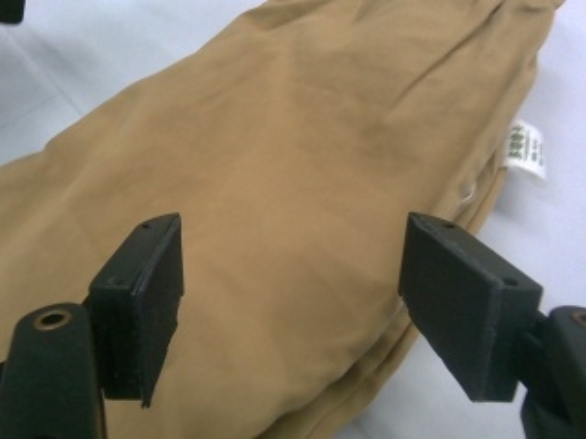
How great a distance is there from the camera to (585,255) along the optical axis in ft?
0.514

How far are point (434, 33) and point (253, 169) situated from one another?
91 mm

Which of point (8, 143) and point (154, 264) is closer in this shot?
point (154, 264)

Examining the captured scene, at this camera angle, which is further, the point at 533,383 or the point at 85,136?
the point at 85,136

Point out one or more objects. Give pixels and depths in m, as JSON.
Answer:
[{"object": "white label", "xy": [526, 152], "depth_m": 0.151}]

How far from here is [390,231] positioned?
13.7 cm

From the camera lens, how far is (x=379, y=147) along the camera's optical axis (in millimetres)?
158

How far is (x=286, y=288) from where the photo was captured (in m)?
0.139

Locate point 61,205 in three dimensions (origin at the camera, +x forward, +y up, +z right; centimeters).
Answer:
(14.7, 0.5, -9.0)

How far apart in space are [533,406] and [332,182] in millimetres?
107

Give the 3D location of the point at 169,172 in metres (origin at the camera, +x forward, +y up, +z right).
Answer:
(0.162, 0.020, -0.052)

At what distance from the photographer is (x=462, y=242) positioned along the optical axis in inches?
3.29

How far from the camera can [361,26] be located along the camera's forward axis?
0.606 feet

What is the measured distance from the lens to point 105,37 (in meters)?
0.247

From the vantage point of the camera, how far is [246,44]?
0.639ft

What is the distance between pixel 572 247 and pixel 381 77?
0.097 m

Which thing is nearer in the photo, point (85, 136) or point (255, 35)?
point (85, 136)

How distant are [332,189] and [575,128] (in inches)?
4.64
